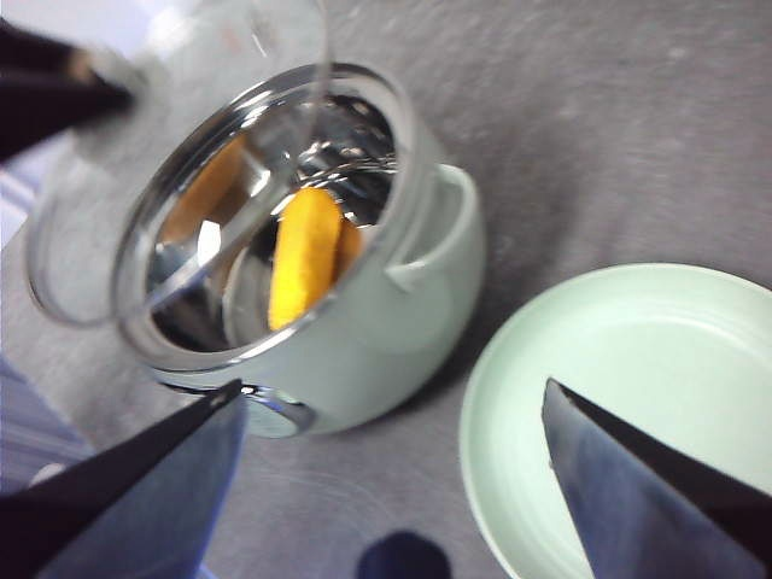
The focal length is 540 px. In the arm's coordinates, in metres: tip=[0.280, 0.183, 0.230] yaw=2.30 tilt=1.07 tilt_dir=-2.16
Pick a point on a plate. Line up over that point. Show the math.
Plate: pixel (664, 343)
Where the gripper would land: (558, 561)
Gap right in the picture ≈ 0.082 m
Gap up in the picture ≈ 0.108 m
Picture right, in the arm's axes = (cos(yaw), sin(yaw)) = (cos(2.30), sin(2.30)) = (-0.666, 0.746)
Picture up, in the arm's axes = (-sin(yaw), cos(yaw)) = (-0.746, -0.666)
Move = gap right · picture right + gap up · picture up = 0.082 · (-0.666, 0.746) + 0.108 · (-0.746, -0.666) = (-0.135, -0.011) m
Goal = tip + move = (0.280, 0.183) + (-0.135, -0.011) = (0.145, 0.172) m
Distance to move = √((-0.135)² + (-0.011)²) = 0.135 m
Already lined up (within 0.02 m)? 0.135 ≥ 0.02, so no
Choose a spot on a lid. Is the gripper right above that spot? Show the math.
Lid: pixel (183, 223)
Where the gripper would land: (558, 561)
Gap right in the picture ≈ -0.217 m
Gap up in the picture ≈ 0.224 m
Picture right, in the arm's axes = (cos(yaw), sin(yaw)) = (cos(2.30), sin(2.30)) = (-0.666, 0.746)
Picture up, in the arm's axes = (-sin(yaw), cos(yaw)) = (-0.746, -0.666)
Move = gap right · picture right + gap up · picture up = -0.217 · (-0.666, 0.746) + 0.224 · (-0.746, -0.666) = (-0.023, -0.311) m
Goal = tip + move = (0.280, 0.183) + (-0.023, -0.311) = (0.257, -0.128) m
Distance to move = √((-0.023)² + (-0.311)²) = 0.312 m
Lined up (within 0.02 m)? 0.312 ≥ 0.02, so no
